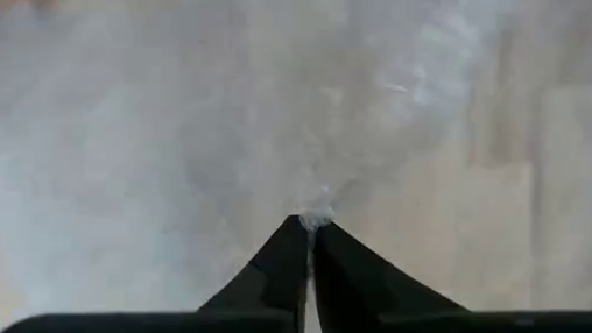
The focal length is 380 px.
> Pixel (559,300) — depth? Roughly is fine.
21 centimeters
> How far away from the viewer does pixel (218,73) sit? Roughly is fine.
21 centimeters
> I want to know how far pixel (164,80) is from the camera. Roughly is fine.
21 centimeters
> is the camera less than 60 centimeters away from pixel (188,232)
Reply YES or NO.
YES
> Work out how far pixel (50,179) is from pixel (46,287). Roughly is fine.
7 centimeters
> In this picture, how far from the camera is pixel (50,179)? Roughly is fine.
23 centimeters
